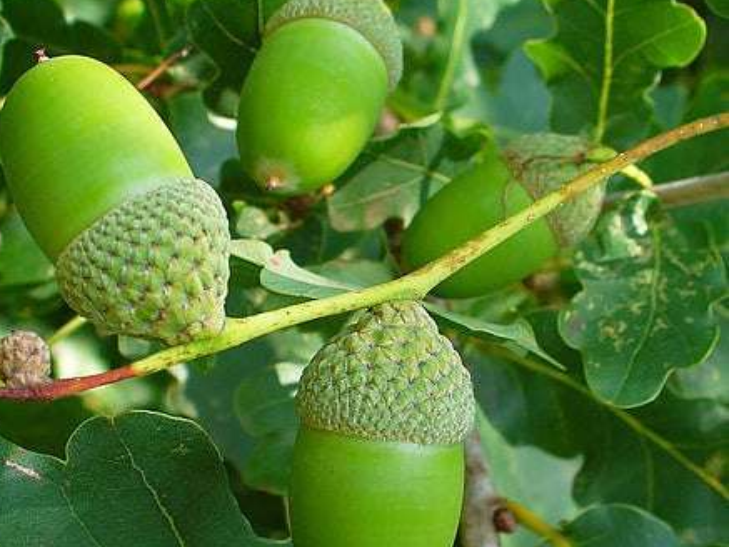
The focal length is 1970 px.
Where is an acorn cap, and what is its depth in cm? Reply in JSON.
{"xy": [389, 381], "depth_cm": 17.8}
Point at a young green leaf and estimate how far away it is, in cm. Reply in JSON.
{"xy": [643, 302], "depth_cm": 23.4}
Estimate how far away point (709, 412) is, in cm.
25.1
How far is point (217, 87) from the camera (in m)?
0.230
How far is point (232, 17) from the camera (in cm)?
22.2
